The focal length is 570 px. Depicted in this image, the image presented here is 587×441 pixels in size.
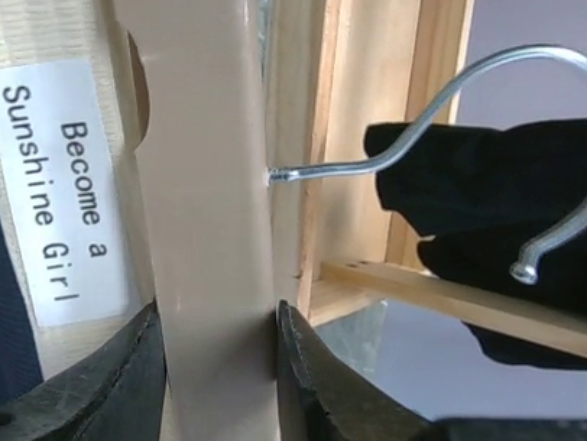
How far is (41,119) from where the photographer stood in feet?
0.40

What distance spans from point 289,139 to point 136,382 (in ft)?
1.05

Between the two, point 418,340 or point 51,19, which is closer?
point 51,19

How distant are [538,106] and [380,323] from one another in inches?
10.99

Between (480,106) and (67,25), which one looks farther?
(480,106)

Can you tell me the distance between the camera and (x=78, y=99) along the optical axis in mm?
122

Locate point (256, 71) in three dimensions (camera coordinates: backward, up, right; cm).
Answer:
(-12.3, 3.2, -0.8)

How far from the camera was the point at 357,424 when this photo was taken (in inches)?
2.86

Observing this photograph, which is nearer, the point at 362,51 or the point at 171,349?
the point at 171,349

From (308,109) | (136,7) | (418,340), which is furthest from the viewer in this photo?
(418,340)

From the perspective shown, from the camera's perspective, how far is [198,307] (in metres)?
0.13

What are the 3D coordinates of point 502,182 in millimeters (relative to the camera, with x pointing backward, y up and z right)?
(-350, 22, 123)

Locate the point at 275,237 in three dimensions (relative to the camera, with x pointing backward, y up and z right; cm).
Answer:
(-42.8, -1.3, -1.4)

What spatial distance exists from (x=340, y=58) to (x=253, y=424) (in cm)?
39.5

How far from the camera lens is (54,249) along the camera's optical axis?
0.433 ft

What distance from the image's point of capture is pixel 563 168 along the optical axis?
0.33m

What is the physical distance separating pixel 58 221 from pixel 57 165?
0.01m

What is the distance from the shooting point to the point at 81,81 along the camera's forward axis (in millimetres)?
121

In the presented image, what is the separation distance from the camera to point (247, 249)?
0.427ft

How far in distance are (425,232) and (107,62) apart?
33.1 cm

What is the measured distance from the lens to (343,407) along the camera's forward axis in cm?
8.1

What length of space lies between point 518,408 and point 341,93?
1.198 ft

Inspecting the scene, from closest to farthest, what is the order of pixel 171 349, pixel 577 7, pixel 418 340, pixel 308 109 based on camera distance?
pixel 171 349 → pixel 308 109 → pixel 577 7 → pixel 418 340
